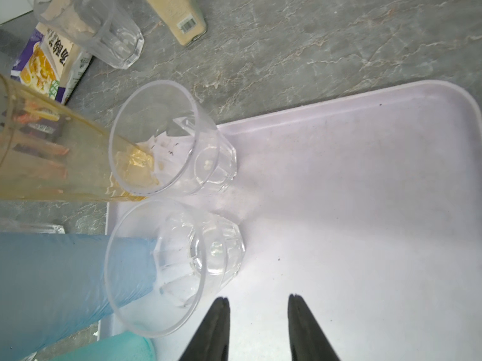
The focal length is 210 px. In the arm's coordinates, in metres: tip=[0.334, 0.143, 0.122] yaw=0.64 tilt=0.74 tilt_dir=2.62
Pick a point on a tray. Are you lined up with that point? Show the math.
Tray: at (361, 199)
Going straight down, the gripper lands at: (295, 266)
Gap right in the picture: about 0.060 m
Gap up in the picture: about 0.056 m
Picture right, in the arm's axes = (cos(yaw), sin(yaw)) = (cos(0.64), sin(0.64)) = (0.802, 0.597)
Picture up, in the arm's axes = (-sin(yaw), cos(yaw)) = (-0.597, 0.802)
Move = gap right * picture right + gap up * picture up = 0.060 * (0.802, 0.597) + 0.056 * (-0.597, 0.802) = (0.015, 0.081) m
Goal = tip + move = (0.334, 0.143) + (0.015, 0.081) = (0.349, 0.224) m
Length of the move = sqrt(0.015^2 + 0.081^2) = 0.082 m
Lined up (within 0.02 m)? 0.082 >= 0.02, so no
